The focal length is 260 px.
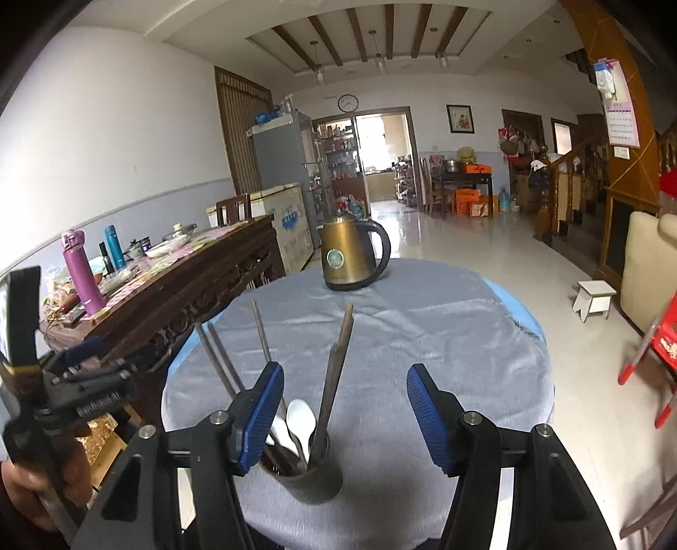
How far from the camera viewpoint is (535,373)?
0.338 meters

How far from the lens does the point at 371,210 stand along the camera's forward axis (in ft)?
15.487

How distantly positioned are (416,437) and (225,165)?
2.789 metres

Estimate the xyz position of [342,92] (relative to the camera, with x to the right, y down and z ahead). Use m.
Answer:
(-0.006, -3.651, 3.528)

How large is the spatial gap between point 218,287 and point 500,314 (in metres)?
0.802

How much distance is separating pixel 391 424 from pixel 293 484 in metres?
0.179

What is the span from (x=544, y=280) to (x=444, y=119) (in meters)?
3.517

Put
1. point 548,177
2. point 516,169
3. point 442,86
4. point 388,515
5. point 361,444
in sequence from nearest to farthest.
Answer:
point 388,515, point 361,444, point 548,177, point 442,86, point 516,169

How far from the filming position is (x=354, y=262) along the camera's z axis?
698 millimetres

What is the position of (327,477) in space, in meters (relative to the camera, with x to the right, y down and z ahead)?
(-0.015, 0.183, 0.220)

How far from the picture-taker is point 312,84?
330.2cm

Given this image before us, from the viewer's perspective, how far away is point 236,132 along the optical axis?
2352 millimetres

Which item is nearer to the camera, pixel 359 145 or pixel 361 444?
pixel 361 444

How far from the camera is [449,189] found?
376.2cm

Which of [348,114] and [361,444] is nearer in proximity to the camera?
[361,444]

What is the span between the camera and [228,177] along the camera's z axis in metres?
2.299

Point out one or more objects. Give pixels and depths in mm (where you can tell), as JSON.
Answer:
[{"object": "cream sofa", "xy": [648, 267]}, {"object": "gold kettle", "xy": [351, 262], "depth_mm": 697}, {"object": "red chair", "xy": [660, 343]}, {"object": "dark metal cup", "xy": [313, 474], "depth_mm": 201}, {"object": "white stool", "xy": [595, 298]}, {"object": "grey cloth", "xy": [444, 339], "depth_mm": 474}]

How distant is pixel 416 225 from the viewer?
11.445 feet
